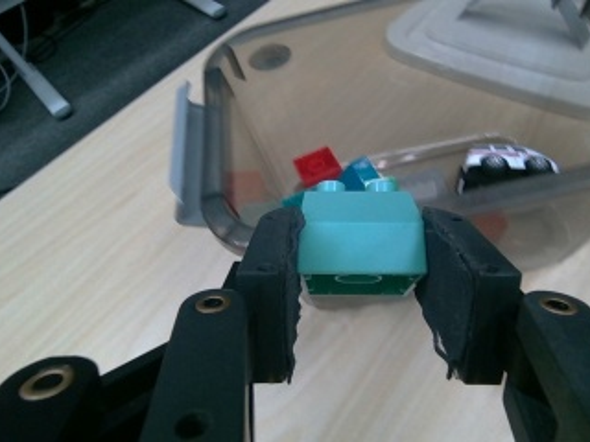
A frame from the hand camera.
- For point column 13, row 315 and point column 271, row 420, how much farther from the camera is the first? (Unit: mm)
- 83 millimetres
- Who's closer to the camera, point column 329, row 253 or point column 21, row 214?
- point column 329, row 253
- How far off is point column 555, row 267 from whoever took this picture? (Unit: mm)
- 257 millimetres
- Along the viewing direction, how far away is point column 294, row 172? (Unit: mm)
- 346 millimetres
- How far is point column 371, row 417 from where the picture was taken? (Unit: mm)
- 235 millimetres
